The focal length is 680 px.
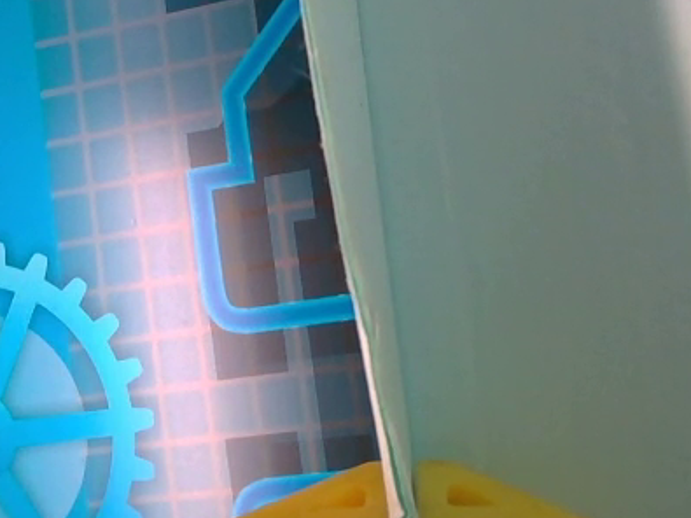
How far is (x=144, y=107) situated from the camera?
1.646 ft

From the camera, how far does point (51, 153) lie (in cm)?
51.9

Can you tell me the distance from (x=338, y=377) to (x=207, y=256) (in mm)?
125

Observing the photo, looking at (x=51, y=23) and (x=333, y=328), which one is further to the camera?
(x=51, y=23)

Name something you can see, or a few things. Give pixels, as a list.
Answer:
- paper box (579, 181)

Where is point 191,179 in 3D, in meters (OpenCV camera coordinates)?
(-0.108, -0.056, 0.492)

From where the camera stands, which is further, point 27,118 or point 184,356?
point 27,118

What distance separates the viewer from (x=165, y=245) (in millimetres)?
496

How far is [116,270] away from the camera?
0.505 meters

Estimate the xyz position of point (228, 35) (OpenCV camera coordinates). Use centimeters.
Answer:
(-8.2, -15.7, 48.6)

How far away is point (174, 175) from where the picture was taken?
1.624 feet

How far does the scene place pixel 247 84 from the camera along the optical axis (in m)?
0.482

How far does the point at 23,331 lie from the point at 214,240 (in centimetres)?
16.4

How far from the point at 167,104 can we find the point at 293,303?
170mm

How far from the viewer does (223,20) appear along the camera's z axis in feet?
1.598

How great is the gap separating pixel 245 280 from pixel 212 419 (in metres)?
0.099

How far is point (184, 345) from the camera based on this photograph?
0.491 metres

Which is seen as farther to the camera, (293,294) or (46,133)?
(46,133)
